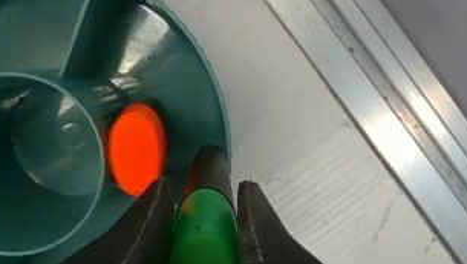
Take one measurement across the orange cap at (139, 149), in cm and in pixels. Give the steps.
True size ≈ 1.8 cm
Edge pixels: (109, 149), (166, 149)
Size in pixels = 166 - 109 = 57 px
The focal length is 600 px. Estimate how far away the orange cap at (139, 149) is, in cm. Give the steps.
Distance from the camera = focal length * true size / size in pixels = 600 * 1.8 / 57 = 18.9 cm
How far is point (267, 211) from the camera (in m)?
0.12
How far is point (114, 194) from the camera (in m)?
0.21
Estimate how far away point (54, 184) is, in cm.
29.3
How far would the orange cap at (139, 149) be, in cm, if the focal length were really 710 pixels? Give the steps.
Distance from the camera = focal length * true size / size in pixels = 710 * 1.8 / 57 = 22.4 cm
